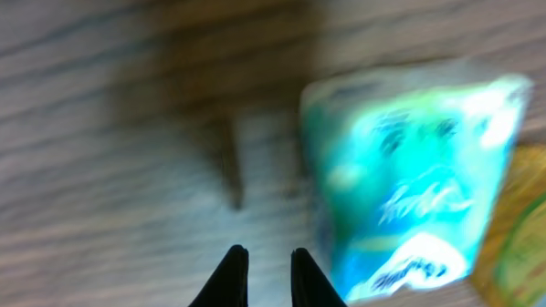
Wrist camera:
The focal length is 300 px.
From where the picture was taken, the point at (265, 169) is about 0.101 m away.
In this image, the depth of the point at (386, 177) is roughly 0.079 m.
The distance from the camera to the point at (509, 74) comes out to 0.096 m.
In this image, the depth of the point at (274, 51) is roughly 0.083 m.
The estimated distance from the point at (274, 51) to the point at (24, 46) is 0.063 m.
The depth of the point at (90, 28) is 0.074 m.
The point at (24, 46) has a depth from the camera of 0.074 m.
